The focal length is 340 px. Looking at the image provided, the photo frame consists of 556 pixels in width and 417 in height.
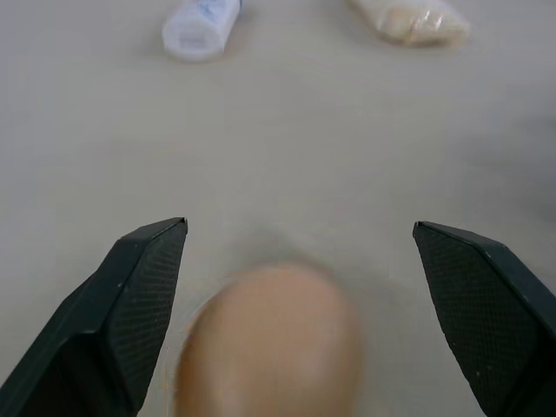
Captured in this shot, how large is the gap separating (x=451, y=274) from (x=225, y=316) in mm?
59

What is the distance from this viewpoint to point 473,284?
73 mm

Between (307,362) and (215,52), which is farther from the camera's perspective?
(215,52)

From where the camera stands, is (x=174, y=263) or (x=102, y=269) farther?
(x=174, y=263)

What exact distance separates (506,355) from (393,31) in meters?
0.279

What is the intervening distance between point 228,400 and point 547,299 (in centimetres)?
6.9

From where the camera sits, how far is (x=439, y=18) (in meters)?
0.271

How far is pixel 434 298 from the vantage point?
91 millimetres

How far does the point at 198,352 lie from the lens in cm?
9.0

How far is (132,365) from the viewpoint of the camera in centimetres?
6.4

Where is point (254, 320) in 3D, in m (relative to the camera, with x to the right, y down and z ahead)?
(-0.006, 0.030, 0.092)

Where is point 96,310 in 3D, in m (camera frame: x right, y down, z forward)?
(-0.031, 0.017, 0.058)

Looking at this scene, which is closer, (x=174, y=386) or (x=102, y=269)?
(x=102, y=269)

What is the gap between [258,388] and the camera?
8.1cm

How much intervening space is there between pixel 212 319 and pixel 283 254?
44mm

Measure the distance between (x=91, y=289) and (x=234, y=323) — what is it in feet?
0.133

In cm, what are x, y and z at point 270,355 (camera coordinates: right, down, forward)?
(-0.2, 3.6, 8.5)

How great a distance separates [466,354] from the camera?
7.5 cm

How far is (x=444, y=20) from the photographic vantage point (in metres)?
0.271

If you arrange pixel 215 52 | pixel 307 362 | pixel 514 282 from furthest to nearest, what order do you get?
pixel 215 52, pixel 307 362, pixel 514 282

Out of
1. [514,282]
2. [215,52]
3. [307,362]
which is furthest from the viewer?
[215,52]

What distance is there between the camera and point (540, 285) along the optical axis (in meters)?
0.064
